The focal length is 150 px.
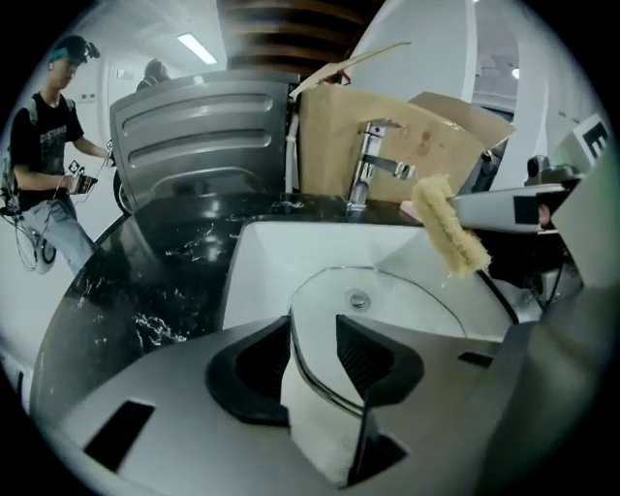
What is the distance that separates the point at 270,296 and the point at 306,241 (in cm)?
12.4

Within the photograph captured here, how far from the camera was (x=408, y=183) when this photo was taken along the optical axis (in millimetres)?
343

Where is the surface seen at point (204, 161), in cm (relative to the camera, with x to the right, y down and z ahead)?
(-28.4, -22.6, 30.9)

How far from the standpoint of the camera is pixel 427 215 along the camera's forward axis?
0.101 metres

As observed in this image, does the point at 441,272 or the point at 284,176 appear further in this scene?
the point at 284,176

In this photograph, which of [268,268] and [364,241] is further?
[364,241]

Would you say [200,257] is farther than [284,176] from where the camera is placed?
No

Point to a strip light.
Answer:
(196,49)

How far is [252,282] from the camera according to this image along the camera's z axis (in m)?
0.191

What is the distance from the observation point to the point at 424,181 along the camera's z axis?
9.3cm

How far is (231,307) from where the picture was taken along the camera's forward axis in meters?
0.131

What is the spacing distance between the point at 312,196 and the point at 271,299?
237 mm

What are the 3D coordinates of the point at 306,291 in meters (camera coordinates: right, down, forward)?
(-0.009, 0.091, 0.286)

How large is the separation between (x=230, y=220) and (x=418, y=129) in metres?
0.427

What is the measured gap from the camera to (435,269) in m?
0.292

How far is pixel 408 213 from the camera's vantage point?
335 mm

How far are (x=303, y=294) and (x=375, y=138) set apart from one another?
0.329 metres

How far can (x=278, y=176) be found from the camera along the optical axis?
0.418 metres
